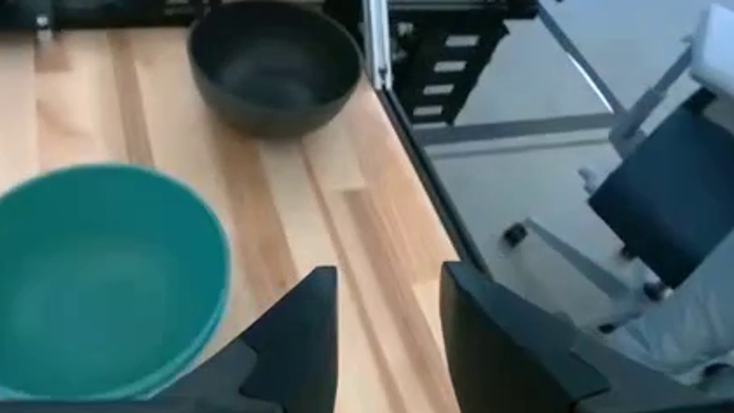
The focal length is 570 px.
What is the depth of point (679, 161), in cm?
112.5
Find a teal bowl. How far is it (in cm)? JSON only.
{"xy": [82, 288], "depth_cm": 37.1}
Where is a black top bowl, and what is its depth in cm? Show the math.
Location: (272, 53)
Endpoints: (192, 68), (360, 68)
Size in the image = 360 - 192 = 168 px
True size: about 14.7 cm
Depth = focal length * true size / size in the image = 570 * 14.7 / 168 = 49.9 cm
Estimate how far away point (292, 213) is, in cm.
47.5
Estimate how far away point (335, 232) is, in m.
0.47
